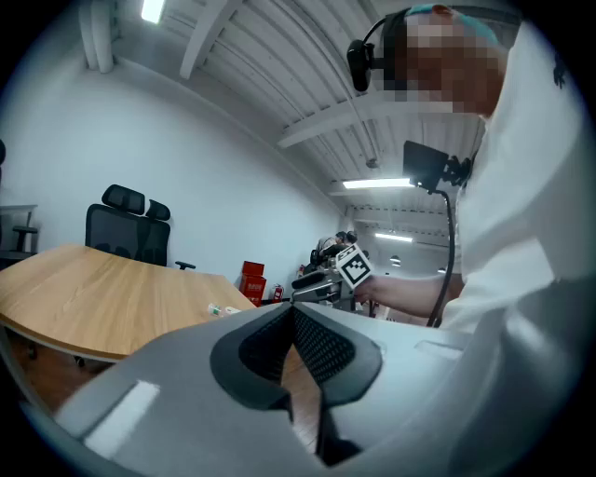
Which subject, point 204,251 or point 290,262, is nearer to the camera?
point 204,251

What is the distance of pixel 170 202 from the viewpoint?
3.578 feet

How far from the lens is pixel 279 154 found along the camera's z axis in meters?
1.827

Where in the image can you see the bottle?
[223,310]

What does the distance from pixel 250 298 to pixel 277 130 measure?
2.333m

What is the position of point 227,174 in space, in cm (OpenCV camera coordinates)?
(-81.0, -73.4, 146.7)

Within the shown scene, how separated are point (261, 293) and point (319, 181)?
2.205m

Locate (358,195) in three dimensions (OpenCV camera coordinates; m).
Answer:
(1.407, -0.985, 3.046)

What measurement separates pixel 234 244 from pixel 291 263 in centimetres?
110.8

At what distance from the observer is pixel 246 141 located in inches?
60.24

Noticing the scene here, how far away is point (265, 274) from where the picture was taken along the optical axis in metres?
2.101

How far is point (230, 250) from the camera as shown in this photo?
1646 millimetres

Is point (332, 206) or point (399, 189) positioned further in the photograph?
point (332, 206)

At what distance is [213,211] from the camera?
142.9 cm

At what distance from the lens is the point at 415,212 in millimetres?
2764

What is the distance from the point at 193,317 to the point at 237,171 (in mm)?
1606

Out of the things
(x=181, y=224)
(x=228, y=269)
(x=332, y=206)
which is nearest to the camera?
(x=181, y=224)

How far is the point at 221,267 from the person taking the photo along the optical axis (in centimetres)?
158.3
